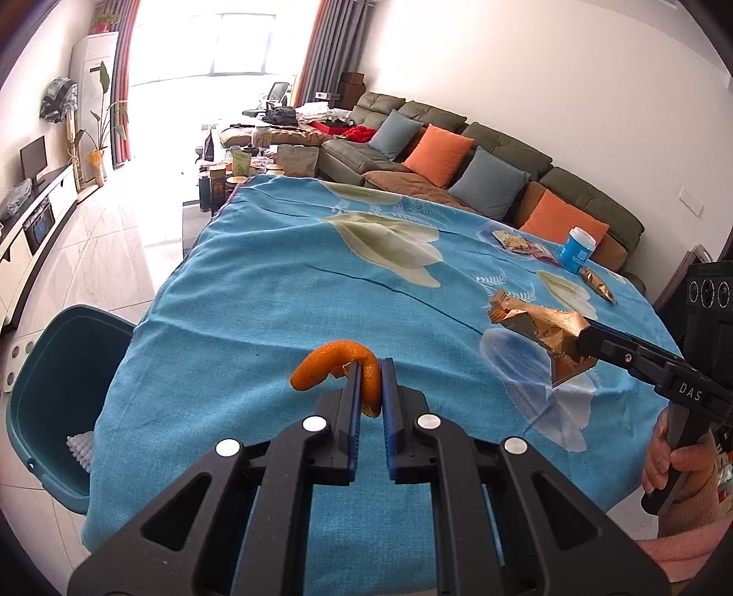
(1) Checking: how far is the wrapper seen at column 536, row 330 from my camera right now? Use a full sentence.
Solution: Relative to the camera, the wrapper seen at column 536, row 330 sits at a depth of 0.17 m.
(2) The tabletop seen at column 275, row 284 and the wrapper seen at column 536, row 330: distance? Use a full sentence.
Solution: Measured in 3D, the distance from the tabletop seen at column 275, row 284 to the wrapper seen at column 536, row 330 is 0.20 m.
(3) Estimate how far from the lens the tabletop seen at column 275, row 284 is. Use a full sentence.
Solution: The tabletop seen at column 275, row 284 lies at roughly 0.22 m from the camera.
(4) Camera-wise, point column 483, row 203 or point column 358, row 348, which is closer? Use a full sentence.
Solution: Between point column 358, row 348 and point column 483, row 203, the nearer to the camera turns out to be point column 358, row 348.
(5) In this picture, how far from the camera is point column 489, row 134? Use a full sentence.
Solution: Relative to the camera, point column 489, row 134 sits at a depth of 1.56 m.
